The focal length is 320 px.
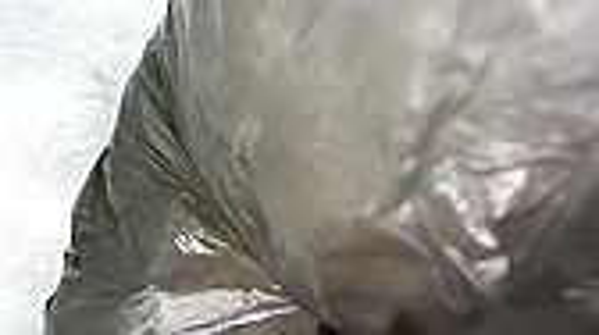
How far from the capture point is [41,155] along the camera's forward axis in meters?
0.404

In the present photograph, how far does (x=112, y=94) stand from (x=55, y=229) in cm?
19.8

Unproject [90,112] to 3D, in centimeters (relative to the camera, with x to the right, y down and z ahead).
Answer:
(-27.2, -7.2, 42.2)

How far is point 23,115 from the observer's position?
38.8 centimetres

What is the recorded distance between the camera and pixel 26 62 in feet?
1.250

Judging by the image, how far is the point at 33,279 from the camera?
439 millimetres

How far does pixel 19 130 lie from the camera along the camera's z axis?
38.9cm

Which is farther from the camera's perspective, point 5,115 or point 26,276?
point 26,276

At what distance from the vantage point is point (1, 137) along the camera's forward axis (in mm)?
382

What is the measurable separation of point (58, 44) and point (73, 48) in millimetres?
14

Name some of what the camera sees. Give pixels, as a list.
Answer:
- trash bag (336, 133)

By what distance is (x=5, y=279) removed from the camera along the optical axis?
42.3 cm

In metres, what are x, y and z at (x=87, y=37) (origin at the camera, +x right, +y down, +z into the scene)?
(-0.267, -0.164, 0.406)

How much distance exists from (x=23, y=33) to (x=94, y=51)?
7.1 cm

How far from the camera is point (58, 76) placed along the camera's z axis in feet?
1.307

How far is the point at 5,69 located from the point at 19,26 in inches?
2.05
